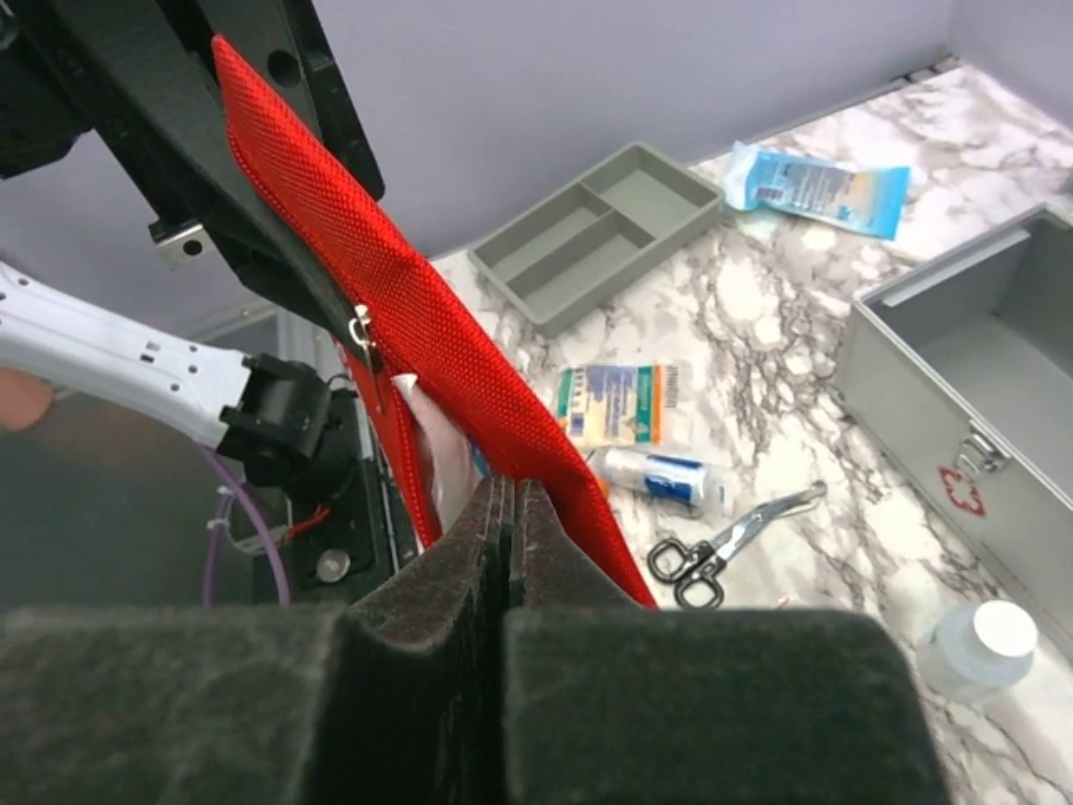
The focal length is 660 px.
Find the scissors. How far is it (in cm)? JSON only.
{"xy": [701, 562], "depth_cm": 49.0}
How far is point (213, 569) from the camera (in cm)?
58.9
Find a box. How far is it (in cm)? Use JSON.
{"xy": [956, 364], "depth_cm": 52.5}
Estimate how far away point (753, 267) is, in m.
0.634
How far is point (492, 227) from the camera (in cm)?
78.9
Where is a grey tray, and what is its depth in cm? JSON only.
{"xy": [621, 218], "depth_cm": 67.7}
